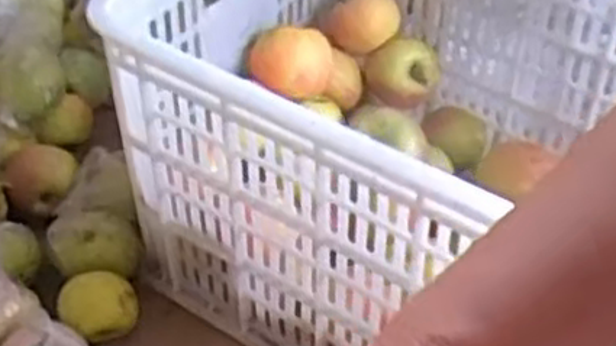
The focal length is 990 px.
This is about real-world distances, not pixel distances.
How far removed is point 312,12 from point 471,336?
70.2 centimetres

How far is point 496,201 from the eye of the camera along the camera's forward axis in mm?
593

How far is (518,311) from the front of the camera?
30.0 cm

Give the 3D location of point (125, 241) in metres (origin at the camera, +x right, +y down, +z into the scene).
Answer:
(-0.164, 0.061, 0.882)

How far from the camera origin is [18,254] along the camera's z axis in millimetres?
892

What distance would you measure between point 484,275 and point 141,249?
615 mm

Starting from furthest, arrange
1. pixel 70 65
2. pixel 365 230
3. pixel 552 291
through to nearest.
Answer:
pixel 70 65 → pixel 365 230 → pixel 552 291

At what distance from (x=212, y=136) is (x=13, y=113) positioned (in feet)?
0.939

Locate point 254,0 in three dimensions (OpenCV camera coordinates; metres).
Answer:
(-0.048, -0.155, 0.895)

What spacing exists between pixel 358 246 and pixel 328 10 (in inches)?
13.14

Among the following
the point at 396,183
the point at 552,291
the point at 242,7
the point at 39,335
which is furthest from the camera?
the point at 242,7

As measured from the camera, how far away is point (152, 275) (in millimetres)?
893

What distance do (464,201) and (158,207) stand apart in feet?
1.029

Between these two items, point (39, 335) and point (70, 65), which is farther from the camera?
point (70, 65)

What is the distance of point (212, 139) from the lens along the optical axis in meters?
0.753

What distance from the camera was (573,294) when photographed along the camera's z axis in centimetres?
30.5

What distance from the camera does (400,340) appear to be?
300mm

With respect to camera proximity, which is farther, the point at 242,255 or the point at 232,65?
the point at 232,65

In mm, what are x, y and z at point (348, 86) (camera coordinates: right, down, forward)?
(38, -81, 929)

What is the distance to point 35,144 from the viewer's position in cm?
96.1

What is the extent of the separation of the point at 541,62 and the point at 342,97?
18.5 centimetres

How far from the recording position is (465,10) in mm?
898

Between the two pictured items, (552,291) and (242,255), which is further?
(242,255)
